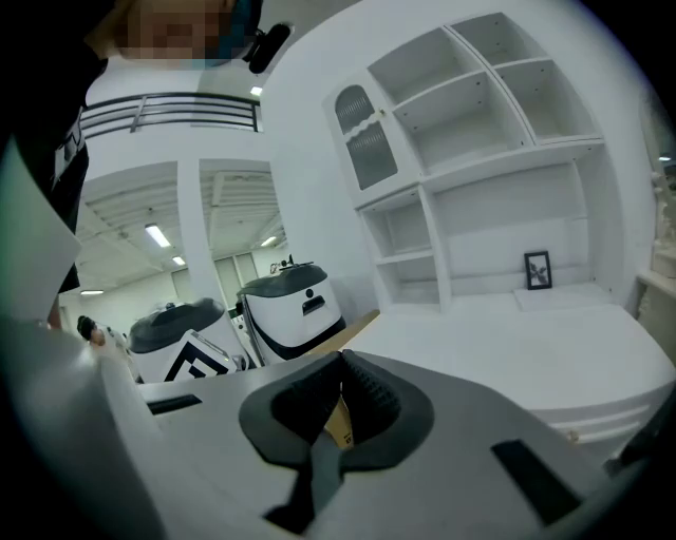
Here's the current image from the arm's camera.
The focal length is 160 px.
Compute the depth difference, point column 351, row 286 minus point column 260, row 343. approximately 29.2cm
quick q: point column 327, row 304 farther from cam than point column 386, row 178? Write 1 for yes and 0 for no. 1
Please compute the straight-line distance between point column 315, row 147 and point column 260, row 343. approximately 157.1cm
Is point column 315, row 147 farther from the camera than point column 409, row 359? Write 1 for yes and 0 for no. 1
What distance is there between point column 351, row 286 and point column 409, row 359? approximately 85.2cm
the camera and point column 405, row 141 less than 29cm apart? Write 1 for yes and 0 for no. 0
